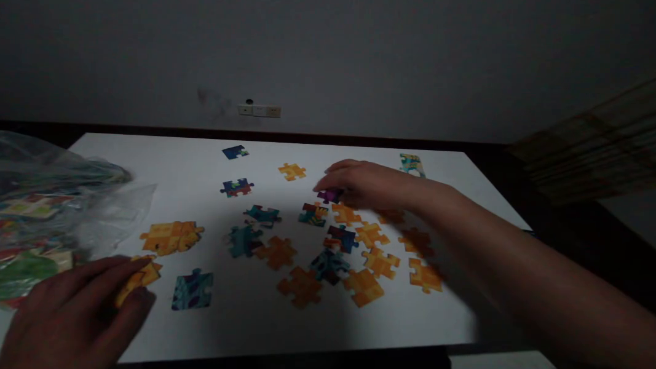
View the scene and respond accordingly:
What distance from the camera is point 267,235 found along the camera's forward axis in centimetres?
28.8

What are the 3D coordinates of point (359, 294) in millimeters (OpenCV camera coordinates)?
(41, 198, 274)

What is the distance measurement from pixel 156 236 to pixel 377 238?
33.7 cm

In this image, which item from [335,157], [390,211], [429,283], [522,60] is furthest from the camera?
[522,60]

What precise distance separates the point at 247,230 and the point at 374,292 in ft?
0.706

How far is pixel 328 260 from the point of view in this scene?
289mm

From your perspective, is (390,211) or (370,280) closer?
(370,280)

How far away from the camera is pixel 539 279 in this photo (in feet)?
0.750

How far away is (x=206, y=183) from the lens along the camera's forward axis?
1.032 ft

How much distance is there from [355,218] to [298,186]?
0.420 feet

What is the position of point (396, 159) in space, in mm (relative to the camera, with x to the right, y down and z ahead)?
(156, -79, 483)

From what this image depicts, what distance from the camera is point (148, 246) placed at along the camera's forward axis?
0.224 metres

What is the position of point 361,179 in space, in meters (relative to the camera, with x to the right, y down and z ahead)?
(0.045, -0.010, 0.278)

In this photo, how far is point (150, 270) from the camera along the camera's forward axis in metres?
0.214

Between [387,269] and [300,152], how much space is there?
0.326 meters

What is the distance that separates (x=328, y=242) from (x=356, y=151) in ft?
0.960

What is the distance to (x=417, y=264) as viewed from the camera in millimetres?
326

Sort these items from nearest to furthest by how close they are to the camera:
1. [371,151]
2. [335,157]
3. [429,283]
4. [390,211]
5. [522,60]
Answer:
1. [429,283]
2. [390,211]
3. [335,157]
4. [371,151]
5. [522,60]

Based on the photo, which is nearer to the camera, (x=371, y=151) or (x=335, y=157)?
(x=335, y=157)

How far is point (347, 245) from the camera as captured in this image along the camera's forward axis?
1.026 feet

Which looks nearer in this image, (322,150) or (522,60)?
(322,150)

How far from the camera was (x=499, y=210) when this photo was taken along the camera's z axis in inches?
17.61

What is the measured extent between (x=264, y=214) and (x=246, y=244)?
0.068 m
